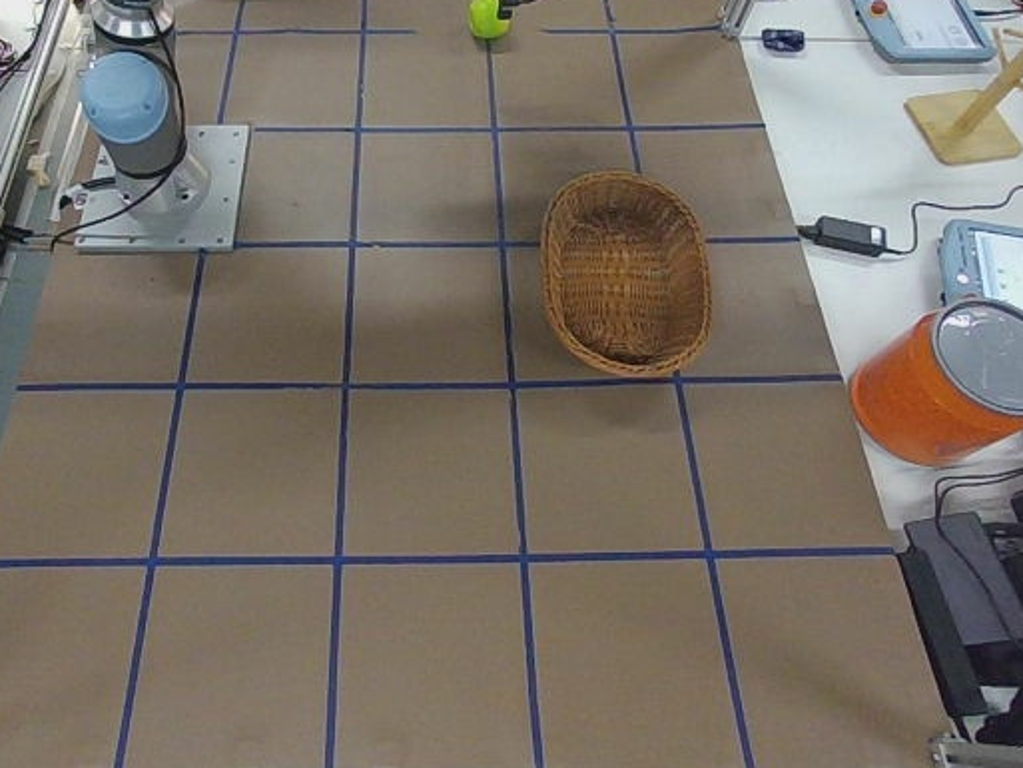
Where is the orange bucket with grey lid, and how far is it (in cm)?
(950, 382), 92.5 cm
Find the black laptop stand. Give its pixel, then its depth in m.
(986, 599), 0.903 m
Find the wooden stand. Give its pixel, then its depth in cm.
(968, 126), 136.5 cm
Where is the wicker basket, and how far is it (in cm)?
(627, 272), 113.2 cm
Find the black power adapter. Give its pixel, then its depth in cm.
(858, 238), 125.3 cm
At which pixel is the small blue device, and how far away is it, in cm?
(776, 38), 149.2 cm
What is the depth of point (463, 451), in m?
1.016
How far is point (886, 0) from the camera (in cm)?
152.0
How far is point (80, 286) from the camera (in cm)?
114.8
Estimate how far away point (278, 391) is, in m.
1.060
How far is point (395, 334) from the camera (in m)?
1.105
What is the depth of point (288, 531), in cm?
96.4
